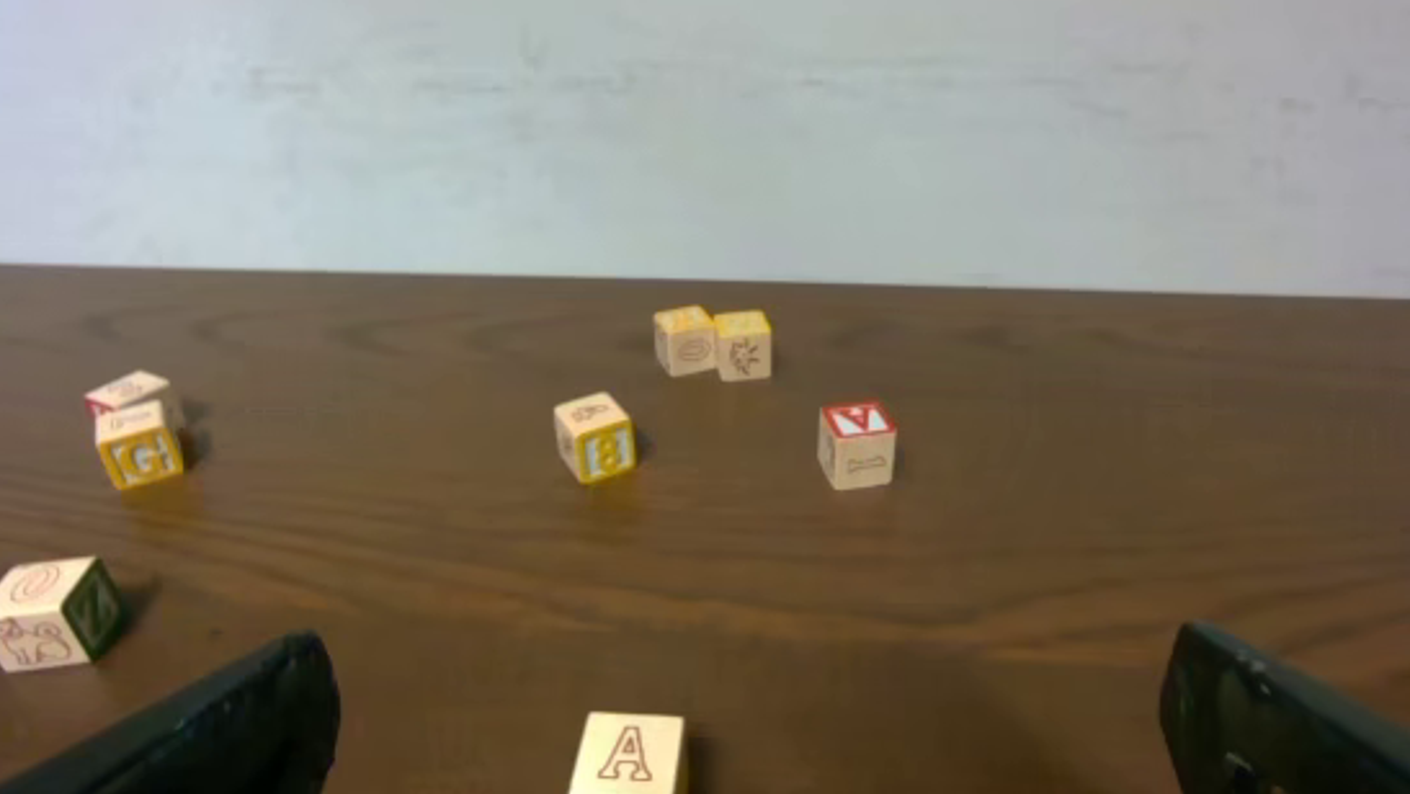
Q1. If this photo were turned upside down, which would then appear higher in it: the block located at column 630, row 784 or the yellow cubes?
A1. the block

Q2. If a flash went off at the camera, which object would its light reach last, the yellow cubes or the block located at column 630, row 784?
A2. the yellow cubes

